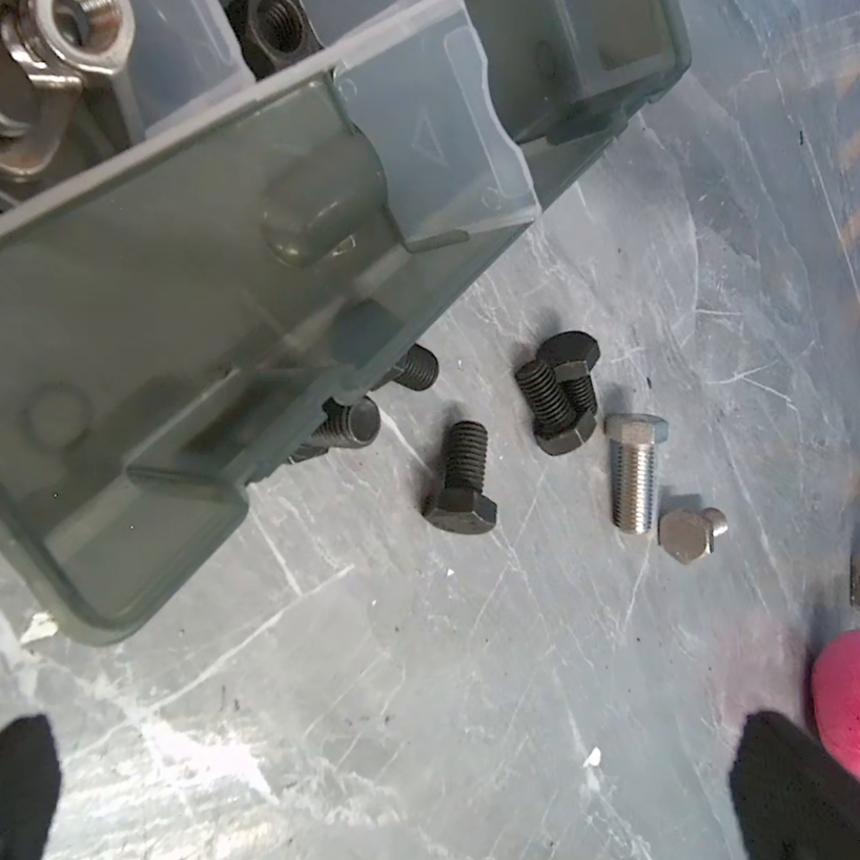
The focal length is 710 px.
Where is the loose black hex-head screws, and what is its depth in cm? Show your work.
Location: (459, 476)
Endpoints: (459, 421), (459, 533)
Apparent size = 533 - 421 = 112 px
True size ≈ 3.6 cm
Distance = focal length · true size / apparent size = 710 · 3.6 / 112 = 22.8 cm
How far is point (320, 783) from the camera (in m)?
0.209
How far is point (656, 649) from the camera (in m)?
0.352
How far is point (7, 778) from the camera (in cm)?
8.3
